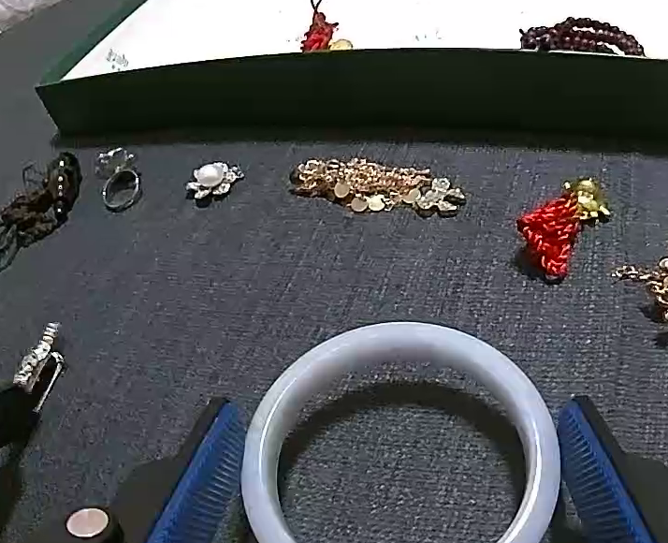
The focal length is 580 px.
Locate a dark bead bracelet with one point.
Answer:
(579, 37)

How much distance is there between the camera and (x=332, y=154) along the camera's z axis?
22.2 centimetres

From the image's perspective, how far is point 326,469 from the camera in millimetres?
140

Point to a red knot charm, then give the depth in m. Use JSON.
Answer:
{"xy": [317, 24], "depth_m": 0.282}

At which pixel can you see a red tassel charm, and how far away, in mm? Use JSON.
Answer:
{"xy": [556, 224], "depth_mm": 161}

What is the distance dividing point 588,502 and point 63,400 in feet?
0.522

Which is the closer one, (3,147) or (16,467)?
(16,467)

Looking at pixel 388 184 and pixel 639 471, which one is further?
pixel 388 184

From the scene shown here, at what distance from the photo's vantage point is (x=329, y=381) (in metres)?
0.138

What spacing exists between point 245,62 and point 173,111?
54 mm

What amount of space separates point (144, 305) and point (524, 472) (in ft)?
0.438

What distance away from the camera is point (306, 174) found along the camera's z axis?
0.686ft

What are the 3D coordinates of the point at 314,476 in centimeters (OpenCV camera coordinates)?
(-0.6, 5.1, 13.9)

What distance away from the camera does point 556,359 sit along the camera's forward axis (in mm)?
144

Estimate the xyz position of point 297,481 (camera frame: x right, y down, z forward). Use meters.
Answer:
(-0.010, 0.053, 0.139)

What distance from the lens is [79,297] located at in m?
0.204

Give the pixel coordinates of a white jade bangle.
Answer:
[403,469]

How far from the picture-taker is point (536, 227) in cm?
16.0

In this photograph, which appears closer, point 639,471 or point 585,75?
point 639,471

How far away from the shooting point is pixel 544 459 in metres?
0.112

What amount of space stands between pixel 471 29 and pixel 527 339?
182 millimetres

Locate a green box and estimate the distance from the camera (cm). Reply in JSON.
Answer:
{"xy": [394, 94], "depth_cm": 21.0}
